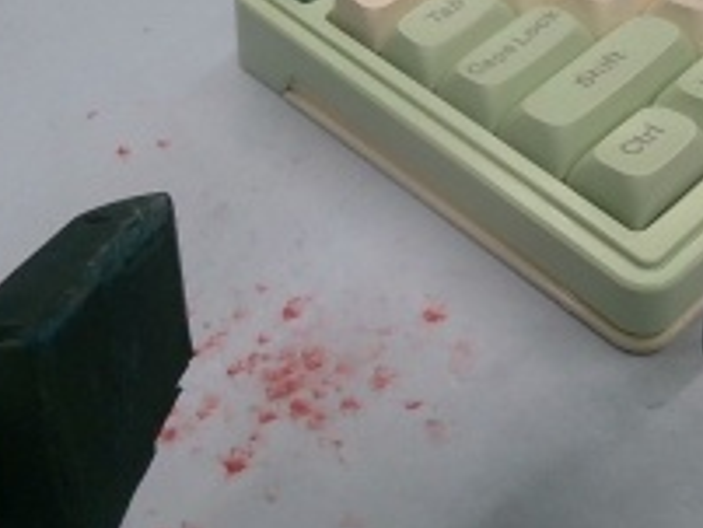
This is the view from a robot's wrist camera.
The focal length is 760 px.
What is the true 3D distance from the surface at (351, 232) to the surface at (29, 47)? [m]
0.154 m
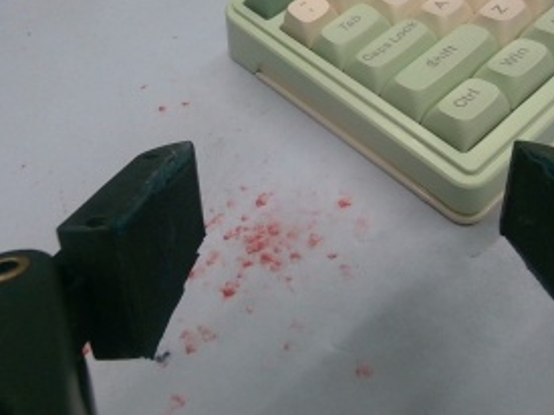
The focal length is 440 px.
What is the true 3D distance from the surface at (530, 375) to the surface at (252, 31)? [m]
0.159 m
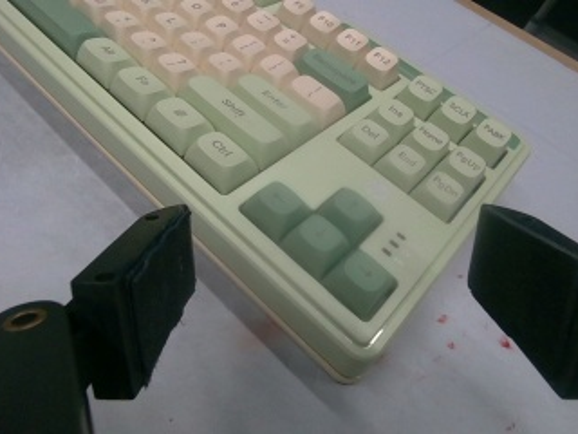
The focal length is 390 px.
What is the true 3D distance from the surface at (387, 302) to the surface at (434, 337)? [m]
0.037 m
